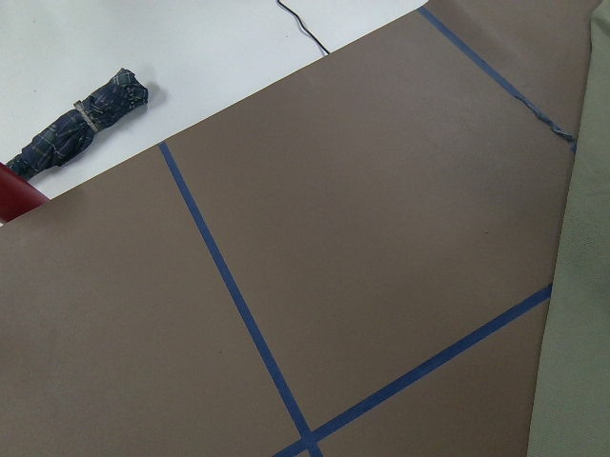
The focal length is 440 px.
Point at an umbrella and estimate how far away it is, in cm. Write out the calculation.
Pixel: (69, 135)
Edge pixels: (66, 113), (89, 143)
Size in the image = sqrt((89 - 66)**2 + (143 - 113)**2) = 38 px
Real size ~ 5.7 cm
Distance = focal length * real size / size in the image = 440 * 5.7 / 38 = 66.0 cm
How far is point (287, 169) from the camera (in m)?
0.53
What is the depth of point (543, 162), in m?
0.48
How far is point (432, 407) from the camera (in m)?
0.40
